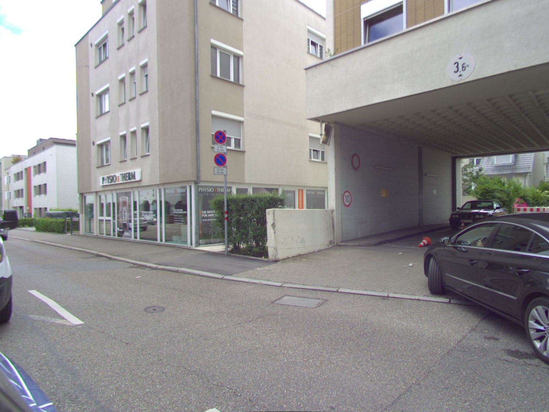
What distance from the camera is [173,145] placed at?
545 inches

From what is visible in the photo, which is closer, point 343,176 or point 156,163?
point 343,176

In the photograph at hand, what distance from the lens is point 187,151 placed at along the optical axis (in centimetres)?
1309

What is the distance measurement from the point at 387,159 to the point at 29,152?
209ft

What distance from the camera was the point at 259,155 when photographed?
15.3m

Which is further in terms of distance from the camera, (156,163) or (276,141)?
(276,141)

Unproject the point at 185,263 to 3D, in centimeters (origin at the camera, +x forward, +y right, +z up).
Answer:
(985, -252, -159)

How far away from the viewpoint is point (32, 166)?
166 feet

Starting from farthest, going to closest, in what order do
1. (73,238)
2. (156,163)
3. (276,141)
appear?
(73,238) → (276,141) → (156,163)

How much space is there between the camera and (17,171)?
58.5m

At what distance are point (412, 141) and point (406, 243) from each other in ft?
18.8

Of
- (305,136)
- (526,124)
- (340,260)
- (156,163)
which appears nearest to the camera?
(340,260)

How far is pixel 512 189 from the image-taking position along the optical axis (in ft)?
80.2

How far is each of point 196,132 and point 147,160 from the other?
3678mm

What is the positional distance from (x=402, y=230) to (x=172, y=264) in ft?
30.5

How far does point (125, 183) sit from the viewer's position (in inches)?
672

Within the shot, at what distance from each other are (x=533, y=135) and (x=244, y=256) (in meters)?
12.9

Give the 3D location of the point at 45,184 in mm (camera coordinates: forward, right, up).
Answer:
(46040, -29844, 2726)

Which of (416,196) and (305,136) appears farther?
(305,136)

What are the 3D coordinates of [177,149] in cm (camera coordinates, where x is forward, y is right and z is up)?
(1360, -379, 214)

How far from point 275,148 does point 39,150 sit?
51844 mm

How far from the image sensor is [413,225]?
50.5ft

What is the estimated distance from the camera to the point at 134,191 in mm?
16872
